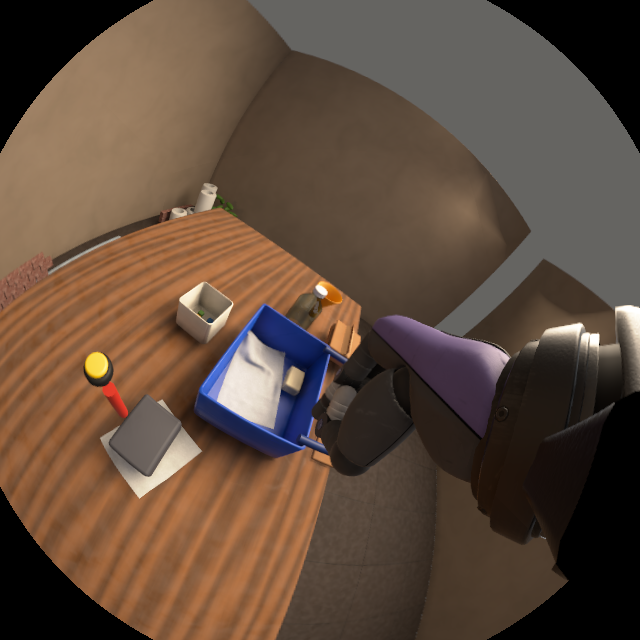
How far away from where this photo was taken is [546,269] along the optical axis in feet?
5.286

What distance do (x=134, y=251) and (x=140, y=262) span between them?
67mm

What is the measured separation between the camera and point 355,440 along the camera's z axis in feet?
0.261

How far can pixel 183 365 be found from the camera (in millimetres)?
440

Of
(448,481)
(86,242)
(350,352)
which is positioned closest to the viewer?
(350,352)

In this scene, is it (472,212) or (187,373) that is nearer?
(187,373)

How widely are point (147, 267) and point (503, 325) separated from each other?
3208 mm

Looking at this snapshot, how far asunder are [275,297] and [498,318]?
2828 mm

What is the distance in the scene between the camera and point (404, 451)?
167.2 centimetres

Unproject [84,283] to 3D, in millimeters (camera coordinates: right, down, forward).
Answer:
(-663, -103, 344)

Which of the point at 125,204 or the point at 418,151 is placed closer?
the point at 125,204

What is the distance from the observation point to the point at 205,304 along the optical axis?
0.571 meters

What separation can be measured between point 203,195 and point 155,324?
74.19 inches

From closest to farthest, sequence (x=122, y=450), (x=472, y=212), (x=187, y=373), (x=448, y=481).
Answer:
1. (x=122, y=450)
2. (x=187, y=373)
3. (x=448, y=481)
4. (x=472, y=212)

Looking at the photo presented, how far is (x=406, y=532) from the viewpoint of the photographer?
1047 mm

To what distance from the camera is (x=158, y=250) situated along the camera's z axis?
593 millimetres

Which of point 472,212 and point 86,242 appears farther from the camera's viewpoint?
point 472,212

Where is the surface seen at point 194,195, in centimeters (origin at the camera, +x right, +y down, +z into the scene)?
(-161.9, -160.6, 215.7)

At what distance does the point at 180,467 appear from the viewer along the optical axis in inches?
11.46

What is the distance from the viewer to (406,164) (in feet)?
5.592

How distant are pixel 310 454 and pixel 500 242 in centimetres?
280.2

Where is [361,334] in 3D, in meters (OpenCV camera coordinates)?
(0.495, 0.173, 2.556)

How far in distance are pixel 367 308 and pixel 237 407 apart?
2.437 meters
